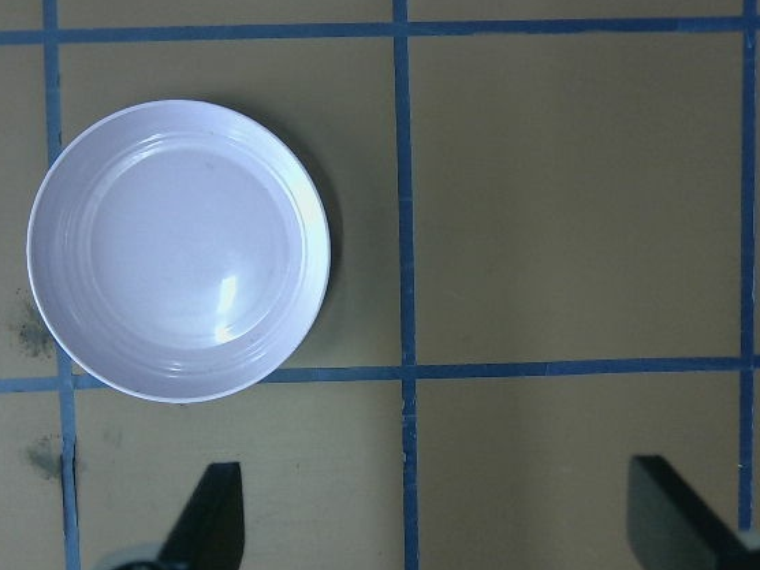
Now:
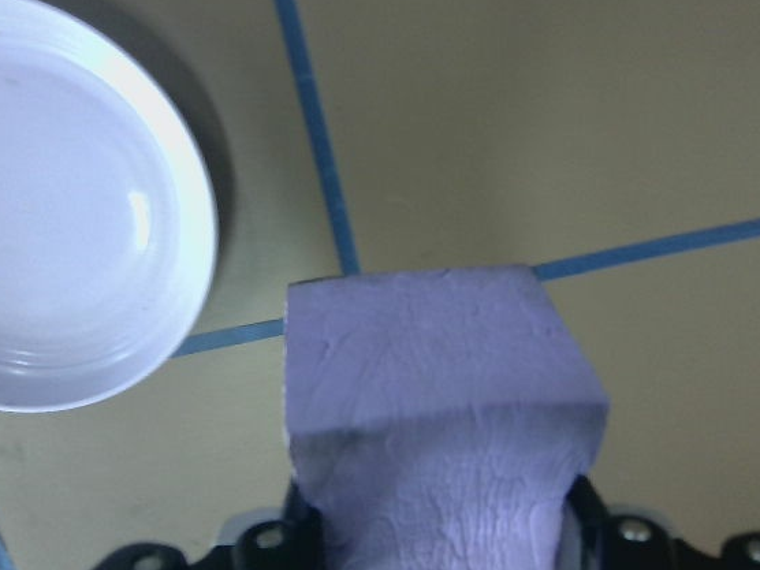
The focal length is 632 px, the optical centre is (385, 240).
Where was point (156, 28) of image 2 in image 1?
[313, 147]
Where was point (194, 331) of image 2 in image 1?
[283, 365]
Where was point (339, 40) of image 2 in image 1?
[433, 178]
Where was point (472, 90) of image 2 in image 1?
[517, 228]
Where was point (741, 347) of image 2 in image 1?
[694, 460]
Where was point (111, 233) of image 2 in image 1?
[243, 279]
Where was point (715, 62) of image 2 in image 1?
[687, 239]
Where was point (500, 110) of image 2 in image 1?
[535, 244]
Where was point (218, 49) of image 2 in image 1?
[350, 169]
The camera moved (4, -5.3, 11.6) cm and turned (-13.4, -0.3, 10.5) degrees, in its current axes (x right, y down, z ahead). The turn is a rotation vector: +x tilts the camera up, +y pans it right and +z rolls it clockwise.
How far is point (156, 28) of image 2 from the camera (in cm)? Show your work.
Match in image 1: (313, 147)
Lens distortion: small
With the camera's turn undone = (313, 147) rotated by (13.4, 0.3, -10.5) degrees = (281, 4)
Disparity in x = 281 - 156 = 125 px
Pixels from centre = 281 - 385 = -104 px
Depth = (focal length * move right - pixels from centre * move ahead) / disparity = (632 * 4 - (-104) * 11.6) / 125 = (2528 - (-1206.4)) / 125 = 3734.4 / 125 = 29.9 cm
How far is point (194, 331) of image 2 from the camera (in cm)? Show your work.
Match in image 1: (283, 365)
Lens distortion: small
With the camera's turn undone = (283, 365) rotated by (13.4, 0.3, -10.5) degrees = (299, 232)
Disparity in x = 299 - 194 = 105 px
Pixels from centre = 299 - 385 = -86 px
Depth = (focal length * move right - pixels from centre * move ahead) / disparity = (632 * 4 - (-86) * 11.6) / 105 = (2528 - (-997.6)) / 105 = 3525.6 / 105 = 33.6 cm
